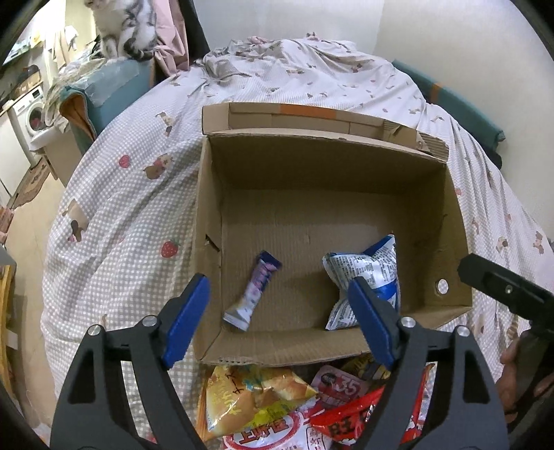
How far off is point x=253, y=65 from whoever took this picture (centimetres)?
74.2 centimetres
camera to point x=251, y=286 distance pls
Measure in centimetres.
22.3 centimetres
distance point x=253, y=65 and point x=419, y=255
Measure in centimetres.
93.2 centimetres
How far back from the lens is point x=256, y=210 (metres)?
0.261 metres
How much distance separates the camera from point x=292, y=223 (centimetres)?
26.1 centimetres
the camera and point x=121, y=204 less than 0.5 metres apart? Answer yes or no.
yes
